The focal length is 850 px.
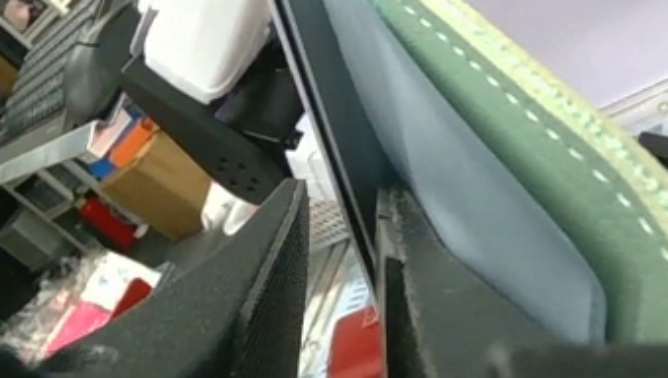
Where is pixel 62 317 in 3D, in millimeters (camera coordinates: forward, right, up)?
(3594, -1103, -515)

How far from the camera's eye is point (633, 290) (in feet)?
0.35

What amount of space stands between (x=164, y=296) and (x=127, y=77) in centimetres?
43.2

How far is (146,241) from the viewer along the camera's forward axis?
4741mm

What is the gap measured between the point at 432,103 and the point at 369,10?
16 mm

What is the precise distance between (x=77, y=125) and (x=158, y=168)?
3.64m

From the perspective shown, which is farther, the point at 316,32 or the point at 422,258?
the point at 316,32

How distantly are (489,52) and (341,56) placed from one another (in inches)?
1.01

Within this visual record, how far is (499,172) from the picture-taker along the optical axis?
0.12m

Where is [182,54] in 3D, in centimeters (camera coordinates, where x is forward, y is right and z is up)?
(47.5, -8.5, 7.6)

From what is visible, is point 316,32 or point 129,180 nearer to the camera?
point 316,32

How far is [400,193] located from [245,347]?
55mm

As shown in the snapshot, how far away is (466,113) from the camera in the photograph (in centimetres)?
11.9

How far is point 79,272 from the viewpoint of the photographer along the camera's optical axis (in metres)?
3.90

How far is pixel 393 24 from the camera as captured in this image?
0.390 ft

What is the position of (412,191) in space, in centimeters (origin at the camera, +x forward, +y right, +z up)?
(13.1, 1.2, 0.0)

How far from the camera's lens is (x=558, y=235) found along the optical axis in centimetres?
11.5

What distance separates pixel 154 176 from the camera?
422.1 centimetres

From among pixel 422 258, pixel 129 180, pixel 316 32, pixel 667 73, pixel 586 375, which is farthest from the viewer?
pixel 129 180

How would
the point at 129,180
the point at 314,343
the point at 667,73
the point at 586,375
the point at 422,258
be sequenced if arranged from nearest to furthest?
1. the point at 586,375
2. the point at 422,258
3. the point at 667,73
4. the point at 314,343
5. the point at 129,180

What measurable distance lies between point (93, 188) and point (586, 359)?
4.62m

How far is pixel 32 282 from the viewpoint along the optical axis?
4464mm
